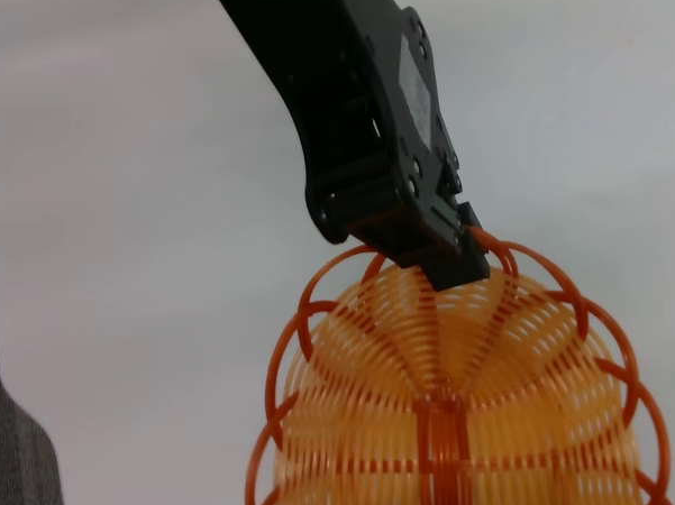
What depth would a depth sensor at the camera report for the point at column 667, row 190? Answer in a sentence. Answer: The point at column 667, row 190 appears at a camera distance of 0.237 m.
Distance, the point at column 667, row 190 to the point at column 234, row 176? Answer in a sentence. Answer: The 3D distance between the point at column 667, row 190 and the point at column 234, row 176 comes to 0.150 m.
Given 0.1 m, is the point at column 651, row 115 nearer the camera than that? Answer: No.
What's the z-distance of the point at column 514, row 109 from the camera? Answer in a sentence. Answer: The point at column 514, row 109 lies at roughly 0.251 m from the camera.
